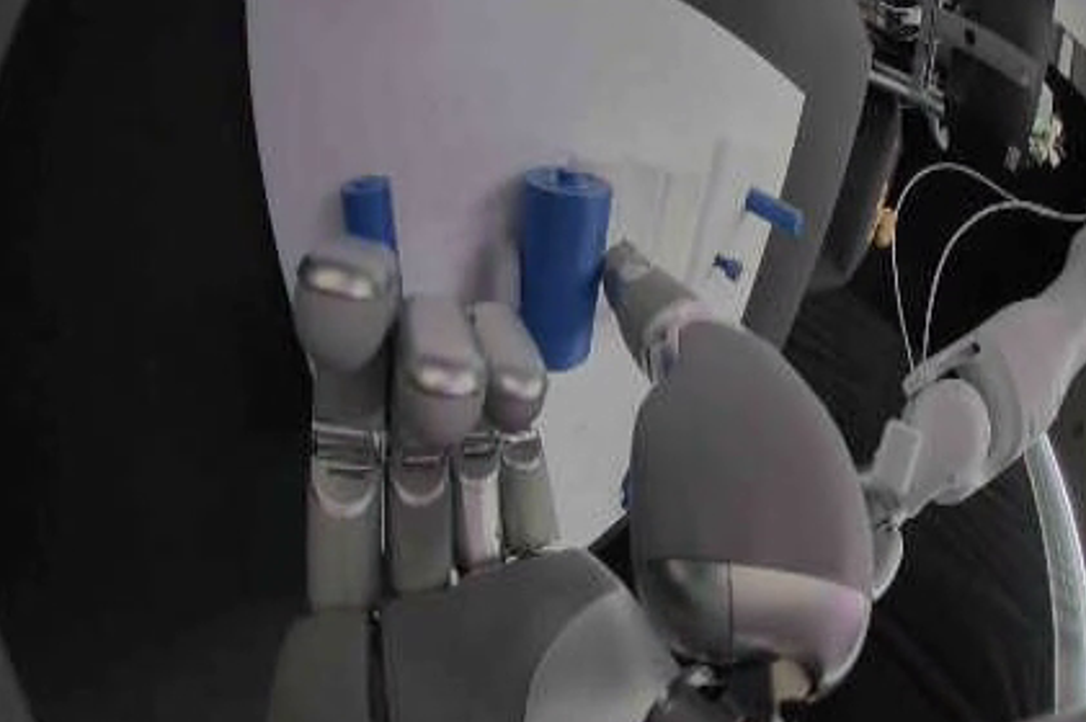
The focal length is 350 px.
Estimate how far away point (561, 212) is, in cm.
10.5
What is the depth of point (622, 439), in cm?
27.2
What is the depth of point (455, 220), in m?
0.110
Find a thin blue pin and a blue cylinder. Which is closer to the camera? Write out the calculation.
Thin blue pin: pixel (762, 204), depth ≈ 20.9 cm
Blue cylinder: pixel (566, 212), depth ≈ 10.5 cm
Compare the depths: 10.5 < 20.9
Closer to the camera: blue cylinder
